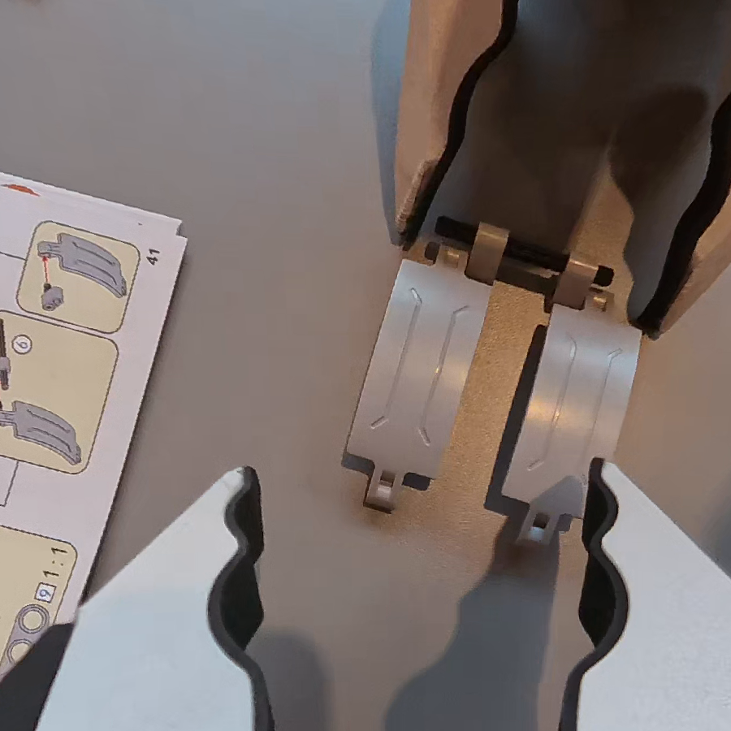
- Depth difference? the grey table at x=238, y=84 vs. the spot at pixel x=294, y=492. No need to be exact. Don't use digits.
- three centimetres
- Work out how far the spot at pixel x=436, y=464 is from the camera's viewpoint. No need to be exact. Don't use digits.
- sixteen centimetres
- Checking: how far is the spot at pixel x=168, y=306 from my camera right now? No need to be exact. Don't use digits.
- nineteen centimetres
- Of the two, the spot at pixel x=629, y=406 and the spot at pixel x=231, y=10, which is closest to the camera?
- the spot at pixel x=629, y=406
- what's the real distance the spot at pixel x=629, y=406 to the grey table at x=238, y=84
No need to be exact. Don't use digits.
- fourteen centimetres
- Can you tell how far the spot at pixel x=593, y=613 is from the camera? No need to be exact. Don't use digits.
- ten centimetres
